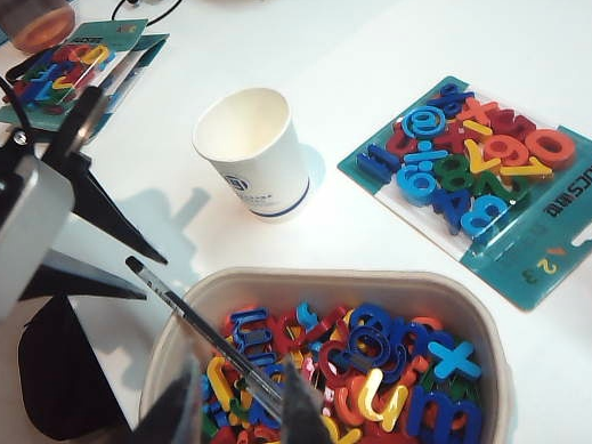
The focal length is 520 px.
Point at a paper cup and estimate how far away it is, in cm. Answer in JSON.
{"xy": [243, 135], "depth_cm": 39.9}
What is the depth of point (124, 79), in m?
0.621
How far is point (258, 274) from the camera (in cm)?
31.6
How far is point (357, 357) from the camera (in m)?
0.276
